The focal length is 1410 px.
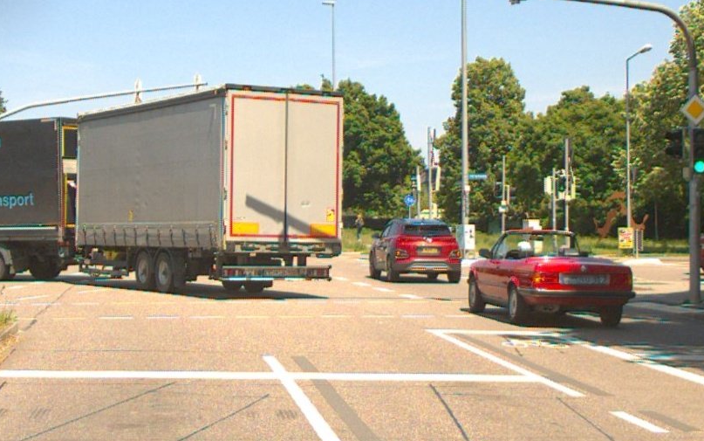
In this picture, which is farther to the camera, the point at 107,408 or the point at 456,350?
the point at 456,350

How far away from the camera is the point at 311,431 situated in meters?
10.2

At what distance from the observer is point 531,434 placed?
1023 cm

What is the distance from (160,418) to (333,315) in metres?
11.3

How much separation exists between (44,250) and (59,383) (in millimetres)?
21905

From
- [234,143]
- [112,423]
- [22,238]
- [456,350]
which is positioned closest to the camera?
[112,423]

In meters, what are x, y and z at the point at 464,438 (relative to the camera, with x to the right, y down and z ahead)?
(0.78, 1.45, 9.96)

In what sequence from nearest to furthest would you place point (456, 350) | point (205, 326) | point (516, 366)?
point (516, 366)
point (456, 350)
point (205, 326)

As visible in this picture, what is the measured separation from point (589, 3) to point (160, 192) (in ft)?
29.2

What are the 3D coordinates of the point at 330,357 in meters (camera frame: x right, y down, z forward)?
(-0.24, 1.41, 15.26)

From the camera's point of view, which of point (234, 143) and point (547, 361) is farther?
point (234, 143)

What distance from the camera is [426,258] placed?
35139mm

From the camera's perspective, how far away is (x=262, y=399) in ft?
38.8

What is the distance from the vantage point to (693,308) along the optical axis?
25.1 m

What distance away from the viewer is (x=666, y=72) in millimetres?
65013

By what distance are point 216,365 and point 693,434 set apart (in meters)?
5.48

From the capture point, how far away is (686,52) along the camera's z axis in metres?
65.3

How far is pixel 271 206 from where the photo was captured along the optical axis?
2587 centimetres

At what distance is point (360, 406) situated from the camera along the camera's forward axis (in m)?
11.5

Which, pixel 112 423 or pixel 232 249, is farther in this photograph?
pixel 232 249

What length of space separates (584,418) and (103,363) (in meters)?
5.32

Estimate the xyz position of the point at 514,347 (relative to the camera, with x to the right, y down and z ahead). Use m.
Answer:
(1.93, 1.44, 17.10)

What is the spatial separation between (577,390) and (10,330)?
7.16m
